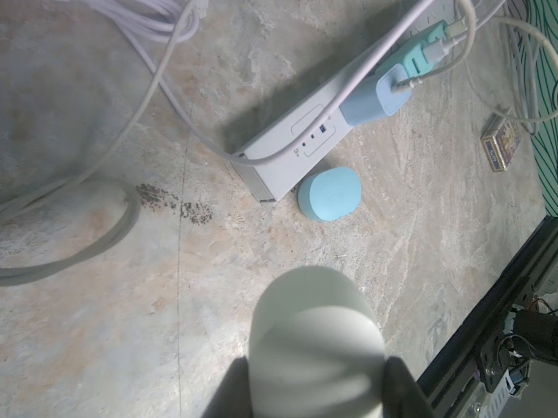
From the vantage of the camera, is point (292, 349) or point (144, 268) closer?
point (292, 349)

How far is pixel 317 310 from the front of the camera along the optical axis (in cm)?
8.1

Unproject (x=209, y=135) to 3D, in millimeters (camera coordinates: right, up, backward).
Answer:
(-51, 52, -232)

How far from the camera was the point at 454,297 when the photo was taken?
373 mm

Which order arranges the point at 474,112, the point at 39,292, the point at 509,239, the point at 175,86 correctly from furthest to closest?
the point at 509,239 → the point at 474,112 → the point at 175,86 → the point at 39,292

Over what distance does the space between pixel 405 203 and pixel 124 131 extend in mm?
282

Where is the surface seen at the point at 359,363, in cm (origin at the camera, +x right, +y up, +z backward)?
(2.3, -4.0, -8.3)

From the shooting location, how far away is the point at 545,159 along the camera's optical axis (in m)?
0.557

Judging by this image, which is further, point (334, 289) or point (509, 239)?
point (509, 239)

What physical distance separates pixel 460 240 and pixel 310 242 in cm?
24.5

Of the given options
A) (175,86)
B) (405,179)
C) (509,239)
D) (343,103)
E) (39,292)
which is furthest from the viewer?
(509,239)

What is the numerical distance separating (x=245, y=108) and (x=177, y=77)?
0.053 metres

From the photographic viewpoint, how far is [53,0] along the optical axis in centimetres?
18.6

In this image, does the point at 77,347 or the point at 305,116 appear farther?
the point at 305,116

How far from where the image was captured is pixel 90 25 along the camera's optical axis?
20.0 cm

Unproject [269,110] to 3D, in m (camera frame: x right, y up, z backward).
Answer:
(-0.007, 0.078, -0.256)

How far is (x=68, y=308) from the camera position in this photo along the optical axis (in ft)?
0.631

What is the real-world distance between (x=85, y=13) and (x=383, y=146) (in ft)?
0.885

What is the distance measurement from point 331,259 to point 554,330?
1.139 ft

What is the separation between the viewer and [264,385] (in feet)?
0.274

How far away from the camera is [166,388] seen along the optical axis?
215 mm

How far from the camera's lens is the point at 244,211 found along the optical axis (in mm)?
243
